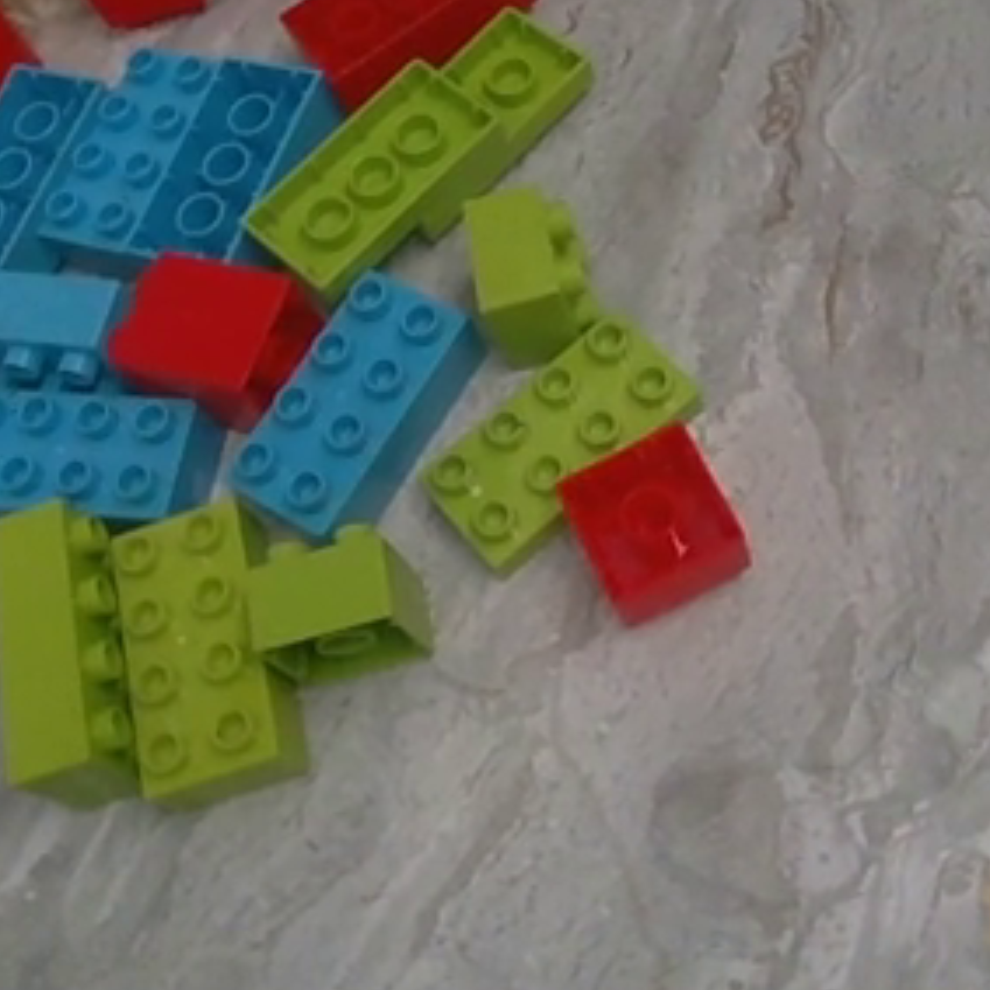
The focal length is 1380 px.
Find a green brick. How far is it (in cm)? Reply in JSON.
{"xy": [610, 390], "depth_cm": 32.5}
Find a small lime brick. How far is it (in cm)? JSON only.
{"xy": [341, 610], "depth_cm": 29.1}
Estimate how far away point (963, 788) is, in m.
0.283
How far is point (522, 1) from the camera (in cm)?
38.3
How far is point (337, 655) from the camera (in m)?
0.318
